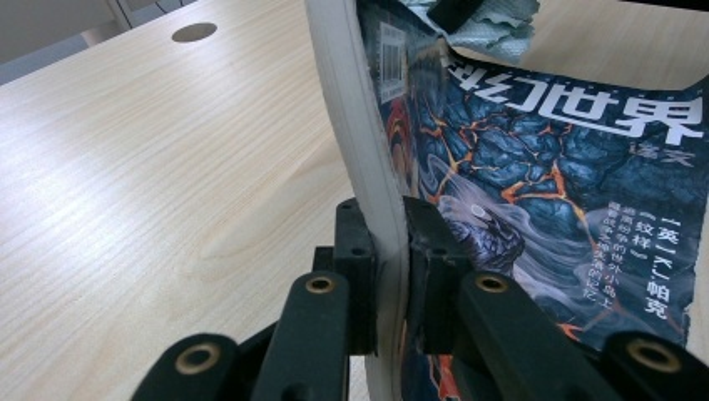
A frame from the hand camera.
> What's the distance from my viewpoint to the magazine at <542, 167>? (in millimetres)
197 mm
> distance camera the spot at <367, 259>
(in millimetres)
74 mm
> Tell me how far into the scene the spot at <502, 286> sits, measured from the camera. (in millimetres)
69 mm
